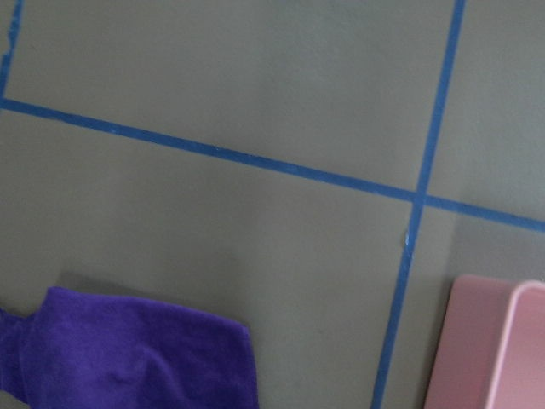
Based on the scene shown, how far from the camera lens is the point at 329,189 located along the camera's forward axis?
0.365 metres

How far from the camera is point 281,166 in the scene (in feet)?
1.198

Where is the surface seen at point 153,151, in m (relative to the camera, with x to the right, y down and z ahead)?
(-0.111, -0.048, 0.366)

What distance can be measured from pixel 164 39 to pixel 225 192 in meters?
0.154

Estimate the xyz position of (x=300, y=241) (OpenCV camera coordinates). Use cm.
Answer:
(2.5, 3.5, 36.4)

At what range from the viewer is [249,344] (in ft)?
1.172

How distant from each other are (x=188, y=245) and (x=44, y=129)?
17.3cm

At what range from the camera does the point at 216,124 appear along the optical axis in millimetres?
366

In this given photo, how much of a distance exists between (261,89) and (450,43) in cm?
18.2

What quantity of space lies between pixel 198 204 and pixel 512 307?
0.850 ft

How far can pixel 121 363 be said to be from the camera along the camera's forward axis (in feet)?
1.148

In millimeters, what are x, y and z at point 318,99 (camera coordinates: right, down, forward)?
(41, -97, 366)

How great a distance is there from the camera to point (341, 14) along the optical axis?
1.209 feet

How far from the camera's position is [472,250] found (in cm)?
36.3

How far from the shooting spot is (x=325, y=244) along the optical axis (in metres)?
0.363

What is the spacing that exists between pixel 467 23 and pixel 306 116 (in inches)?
6.90

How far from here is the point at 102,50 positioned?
1.207ft

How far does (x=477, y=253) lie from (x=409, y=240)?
6.4cm
